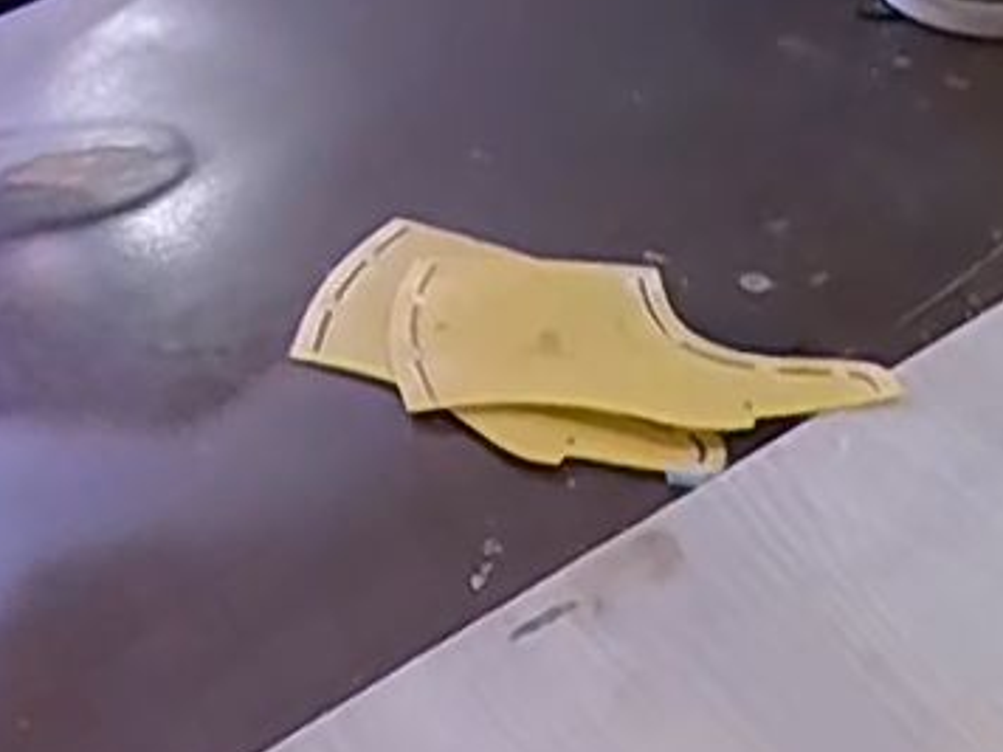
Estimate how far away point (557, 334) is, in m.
0.447
